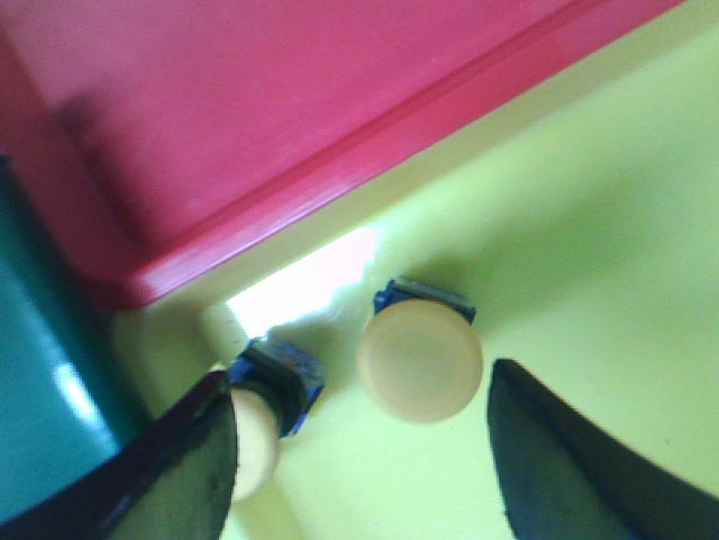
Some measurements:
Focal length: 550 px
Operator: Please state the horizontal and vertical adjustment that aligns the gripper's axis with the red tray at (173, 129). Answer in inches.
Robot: Move the gripper 3.4in left and 1.4in up.
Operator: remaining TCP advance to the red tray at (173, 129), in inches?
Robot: Still 6.0in.
